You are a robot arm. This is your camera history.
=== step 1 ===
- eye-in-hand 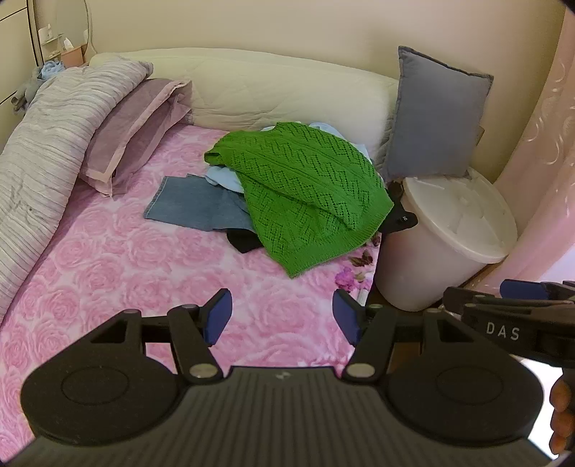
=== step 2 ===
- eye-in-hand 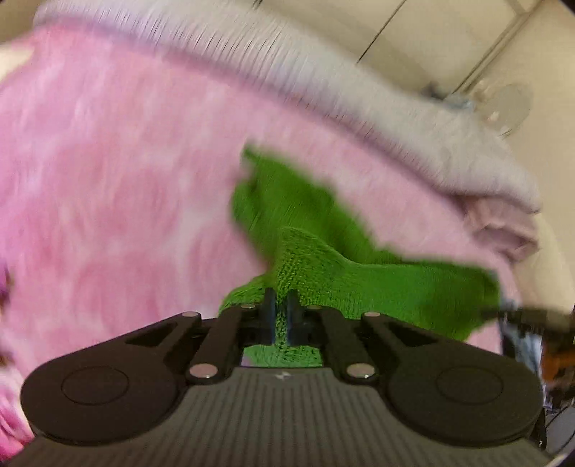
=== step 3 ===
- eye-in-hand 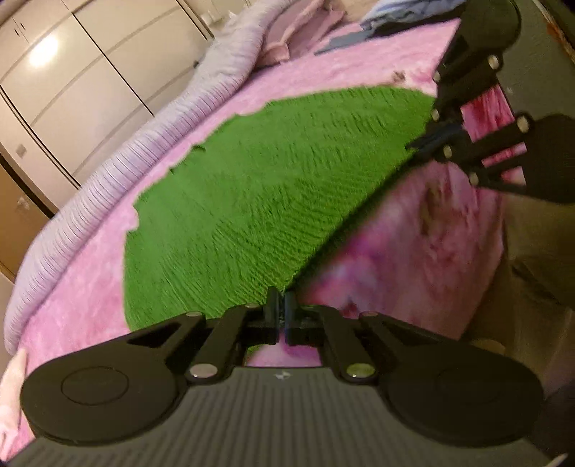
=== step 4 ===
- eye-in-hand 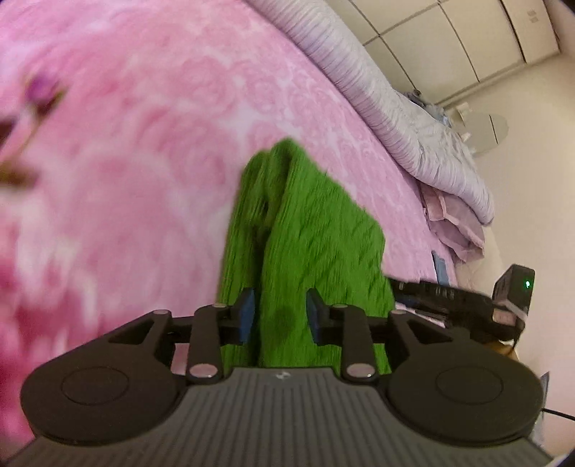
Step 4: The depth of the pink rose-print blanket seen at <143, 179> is 17.1 centimeters.
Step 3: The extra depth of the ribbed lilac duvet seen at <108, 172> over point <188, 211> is 41.8 centimeters.
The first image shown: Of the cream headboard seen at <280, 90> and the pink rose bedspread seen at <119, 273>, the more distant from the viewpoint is the cream headboard.
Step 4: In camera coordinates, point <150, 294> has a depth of 14.6 centimeters.
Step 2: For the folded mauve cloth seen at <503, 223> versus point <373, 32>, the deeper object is point <373, 32>.
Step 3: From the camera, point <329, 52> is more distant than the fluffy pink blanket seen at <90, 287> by 25.4 centimeters.
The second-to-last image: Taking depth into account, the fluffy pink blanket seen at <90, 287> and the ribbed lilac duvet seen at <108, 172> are 46.8 centimeters apart.
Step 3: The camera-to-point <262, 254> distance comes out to 19.4 centimeters.
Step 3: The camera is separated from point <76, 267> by 62.9 centimeters.
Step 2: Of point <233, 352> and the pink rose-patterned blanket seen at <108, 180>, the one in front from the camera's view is point <233, 352>.
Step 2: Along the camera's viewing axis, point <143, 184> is 30.8 centimeters out.
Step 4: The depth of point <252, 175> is 24.7 centimeters.
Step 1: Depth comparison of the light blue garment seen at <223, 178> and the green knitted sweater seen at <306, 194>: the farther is the light blue garment.
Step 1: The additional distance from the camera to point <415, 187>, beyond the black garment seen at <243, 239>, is 13.9 centimeters.
